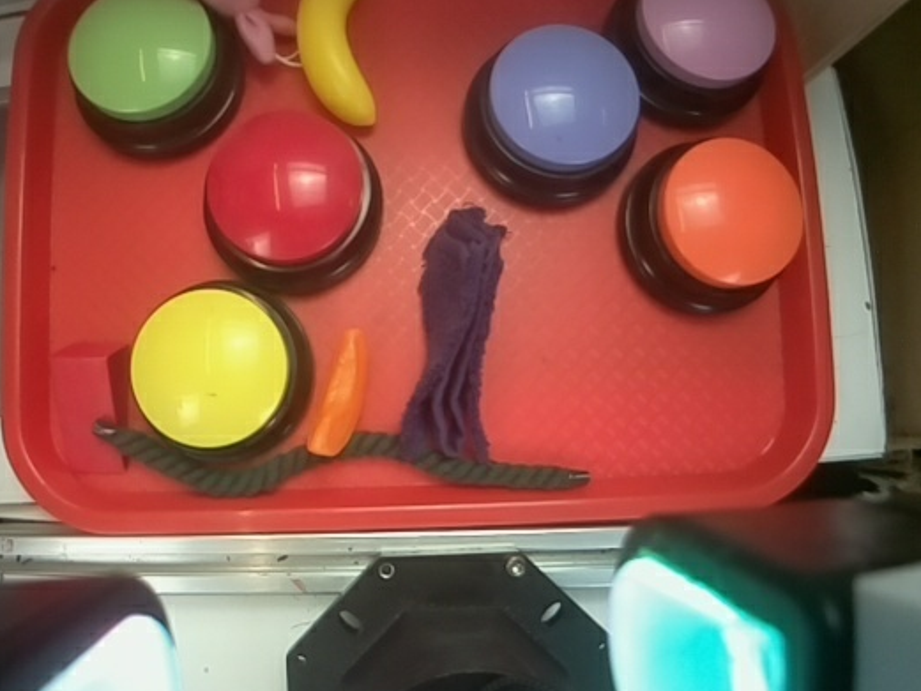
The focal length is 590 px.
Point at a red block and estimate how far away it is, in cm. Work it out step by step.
Pixel: (91, 386)
Edge pixels: (90, 343), (90, 472)
Size in the image = 472 − 343 = 129 px
Physical size ≈ 6.4 cm
Distance from the camera = focal length × physical size / size in the image = 590 × 6.4 / 129 = 29.3 cm
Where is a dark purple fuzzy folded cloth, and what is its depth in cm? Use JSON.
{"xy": [455, 338], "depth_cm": 24.0}
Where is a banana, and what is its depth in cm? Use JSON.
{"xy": [333, 62], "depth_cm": 27.2}
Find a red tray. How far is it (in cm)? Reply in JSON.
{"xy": [642, 375], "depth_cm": 28.7}
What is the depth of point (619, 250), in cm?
29.1
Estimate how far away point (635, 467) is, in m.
0.283
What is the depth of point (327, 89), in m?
0.275
